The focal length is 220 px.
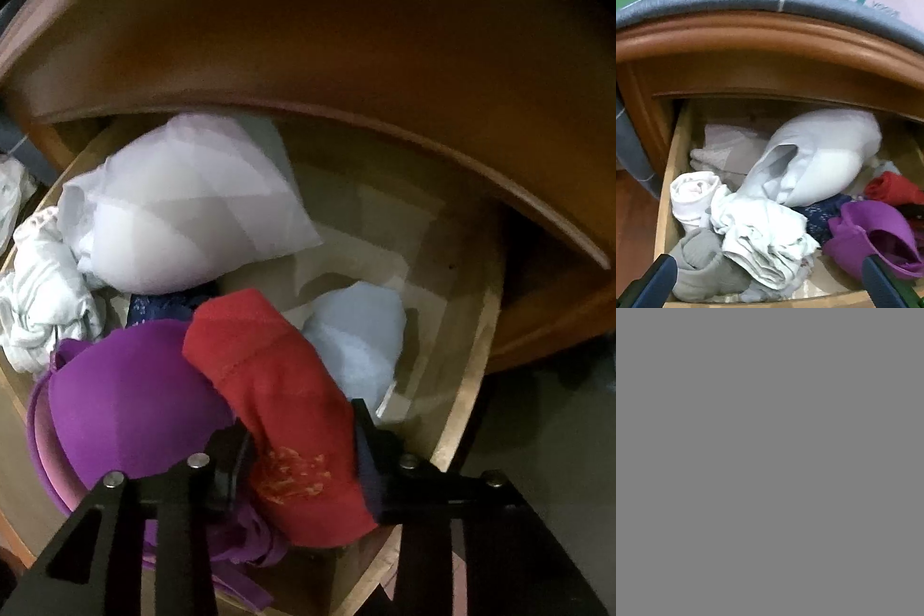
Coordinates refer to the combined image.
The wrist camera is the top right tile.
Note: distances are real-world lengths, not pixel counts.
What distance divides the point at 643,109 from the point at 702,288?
0.186m

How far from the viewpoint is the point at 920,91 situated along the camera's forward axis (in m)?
0.195

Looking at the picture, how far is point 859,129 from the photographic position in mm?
233

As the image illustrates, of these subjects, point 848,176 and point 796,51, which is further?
point 848,176

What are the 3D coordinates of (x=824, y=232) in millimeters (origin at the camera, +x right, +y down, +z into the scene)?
(64, 90, 240)

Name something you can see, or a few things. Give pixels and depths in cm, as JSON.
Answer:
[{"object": "open drawer", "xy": [685, 306], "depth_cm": 14.5}]

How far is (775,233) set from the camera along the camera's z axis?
7.04 inches

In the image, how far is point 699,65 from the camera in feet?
0.562

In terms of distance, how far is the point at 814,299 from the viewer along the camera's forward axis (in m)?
0.161

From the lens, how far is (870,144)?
25.0 centimetres

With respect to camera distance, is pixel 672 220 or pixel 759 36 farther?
pixel 672 220

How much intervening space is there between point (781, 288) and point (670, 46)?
209mm

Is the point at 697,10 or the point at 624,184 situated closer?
the point at 697,10

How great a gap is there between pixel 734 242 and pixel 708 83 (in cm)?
14.1

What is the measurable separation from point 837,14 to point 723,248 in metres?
0.196

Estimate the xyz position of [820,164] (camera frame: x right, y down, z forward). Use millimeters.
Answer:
(52, 10, 223)

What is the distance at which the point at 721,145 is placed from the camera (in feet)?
0.931

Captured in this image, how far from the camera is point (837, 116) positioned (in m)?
0.234
